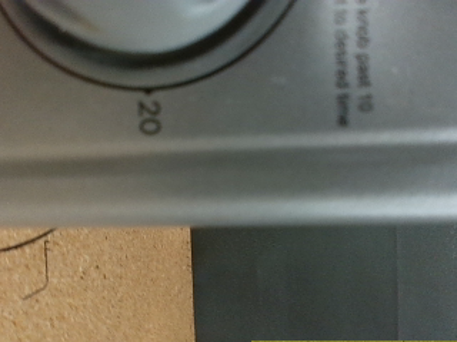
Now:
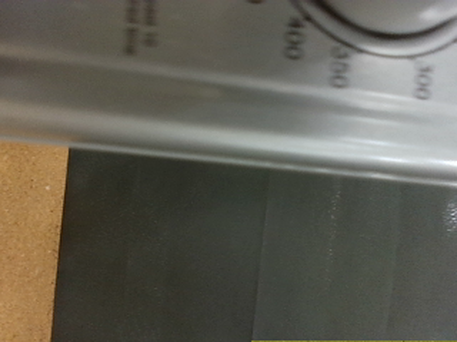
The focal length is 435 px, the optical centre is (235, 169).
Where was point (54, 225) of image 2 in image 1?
[185, 242]
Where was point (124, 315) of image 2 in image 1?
[262, 324]
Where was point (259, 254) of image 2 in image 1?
[394, 253]
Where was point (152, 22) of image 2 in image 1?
[366, 82]
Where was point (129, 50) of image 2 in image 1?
[342, 121]
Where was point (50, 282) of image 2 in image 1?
[189, 297]
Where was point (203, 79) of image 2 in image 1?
[437, 139]
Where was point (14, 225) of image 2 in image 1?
[153, 249]
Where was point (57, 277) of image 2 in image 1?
[194, 290]
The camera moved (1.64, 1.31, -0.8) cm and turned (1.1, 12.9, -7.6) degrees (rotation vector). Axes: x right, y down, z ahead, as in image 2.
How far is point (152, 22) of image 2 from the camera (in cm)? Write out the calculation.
In image 1: (366, 82)
Lens distortion: small
With the camera's turn undone = (366, 82) rotated by (-1.1, -12.9, 7.6) degrees = (274, 105)
Parallax in x = 274 - 152 = 122 px
Pixels from centre = 274 - 235 = 39 px
Depth = (focal length * move right - pixels from centre * move ahead) / parallax = (435 * 1.64 - 39 * (-0.8)) / 122 = (713.4 - (-31.2)) / 122 = 744.6 / 122 = 6.1 cm
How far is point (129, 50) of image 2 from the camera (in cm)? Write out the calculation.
In image 1: (342, 121)
Lens distortion: small
With the camera's turn undone = (342, 121) rotated by (-1.1, -12.9, 7.6) degrees = (247, 138)
Parallax in x = 247 - 129 = 118 px
Pixels from centre = 247 - 235 = 12 px
Depth = (focal length * move right - pixels from centre * move ahead) / parallax = (435 * 1.64 - 12 * (-0.8)) / 118 = (713.4 - (-9.6)) / 118 = 723 / 118 = 6.1 cm
